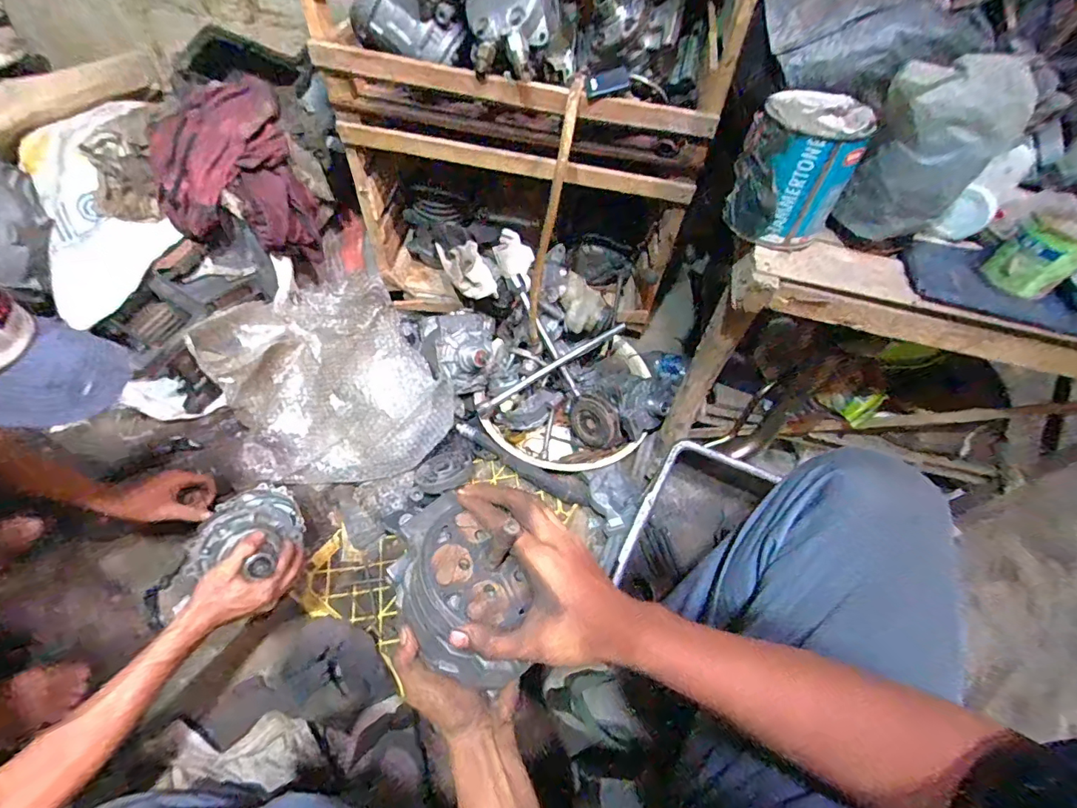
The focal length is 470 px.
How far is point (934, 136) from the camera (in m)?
0.44
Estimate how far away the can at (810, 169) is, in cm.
52.0
